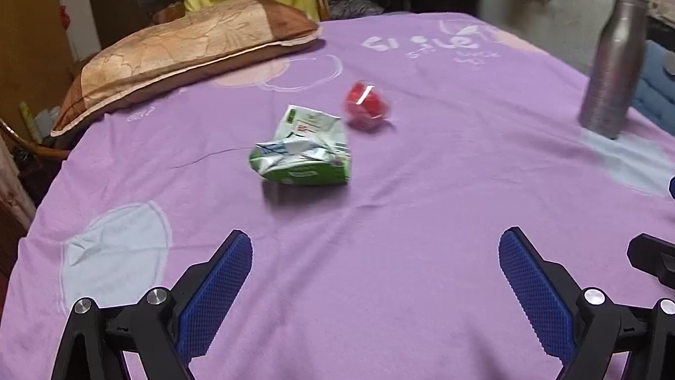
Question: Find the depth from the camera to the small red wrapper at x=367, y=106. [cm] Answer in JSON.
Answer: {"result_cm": 33.3}

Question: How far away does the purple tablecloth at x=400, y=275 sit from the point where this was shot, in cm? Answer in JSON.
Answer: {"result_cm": 20.6}

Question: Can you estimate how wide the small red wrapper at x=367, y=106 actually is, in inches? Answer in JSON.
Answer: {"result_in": 2.0}

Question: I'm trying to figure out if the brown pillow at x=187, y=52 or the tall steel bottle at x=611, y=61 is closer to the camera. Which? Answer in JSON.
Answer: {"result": "tall steel bottle"}

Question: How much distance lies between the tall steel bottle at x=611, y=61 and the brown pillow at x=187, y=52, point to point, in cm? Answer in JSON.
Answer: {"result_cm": 67.1}

